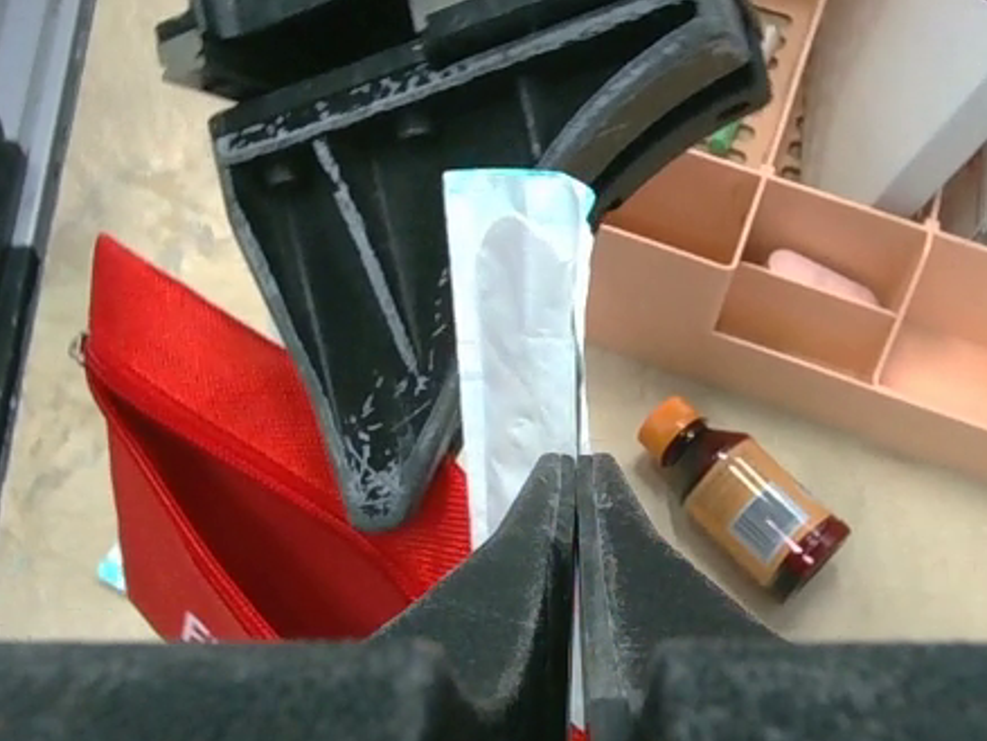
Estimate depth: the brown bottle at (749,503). 41.3 centimetres
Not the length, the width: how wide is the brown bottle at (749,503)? 4.3 centimetres
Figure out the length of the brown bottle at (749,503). 9.8 centimetres
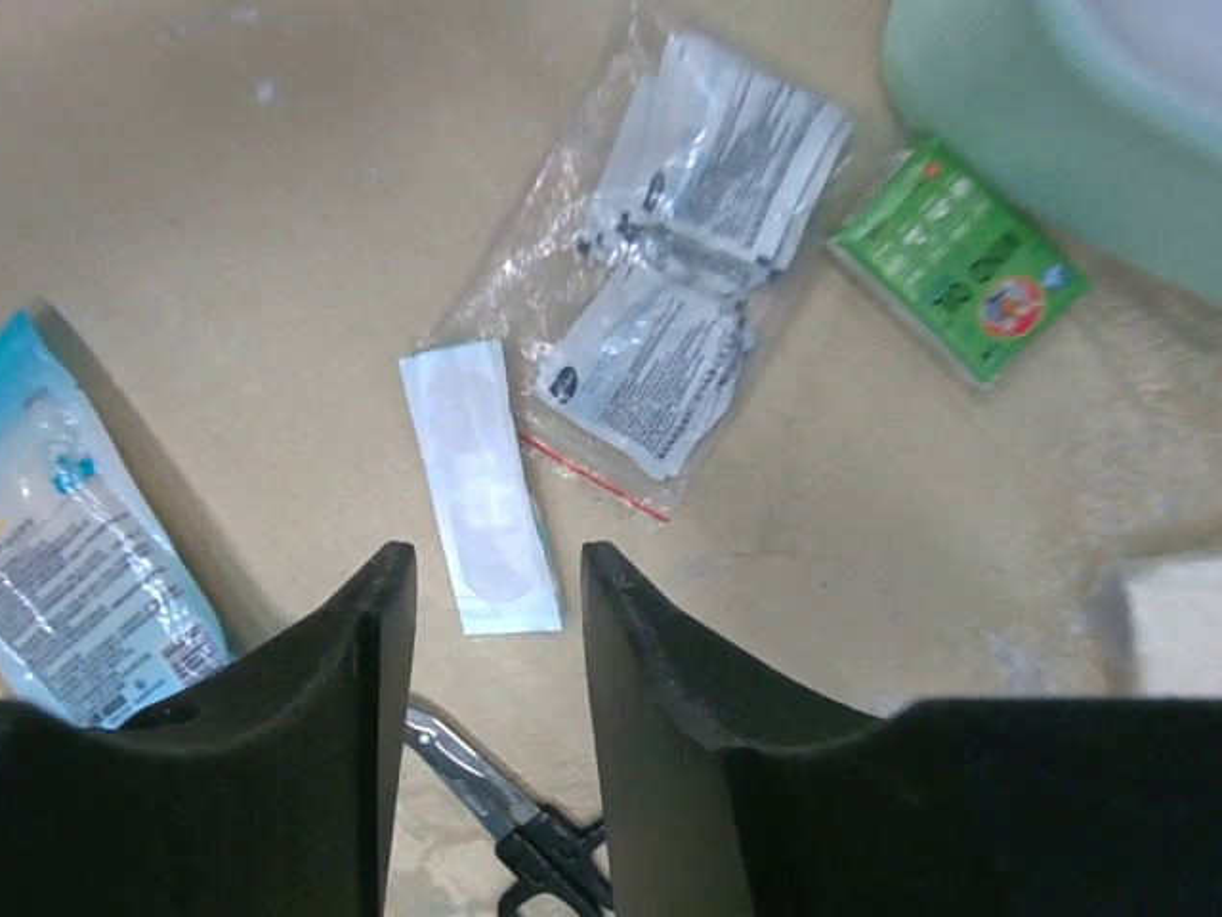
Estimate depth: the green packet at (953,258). 20.5 centimetres
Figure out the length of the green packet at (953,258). 5.5 centimetres
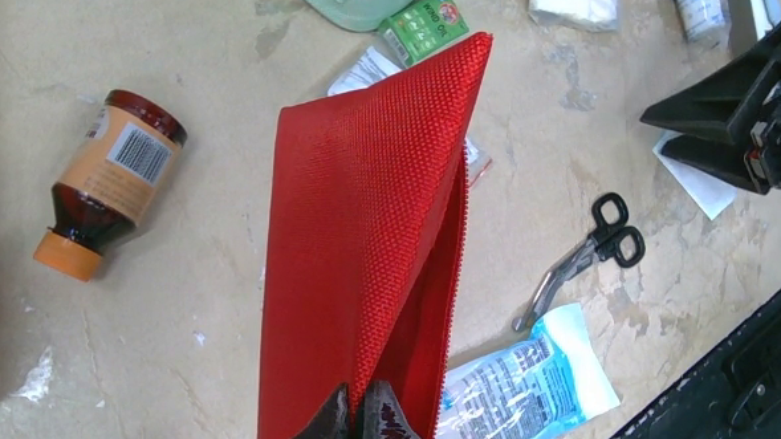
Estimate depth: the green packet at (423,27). 38.4 centimetres
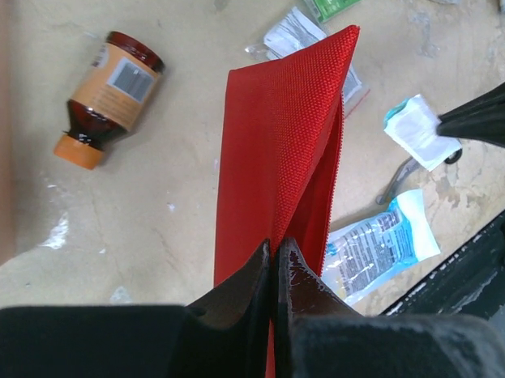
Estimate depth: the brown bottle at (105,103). 24.0 centimetres
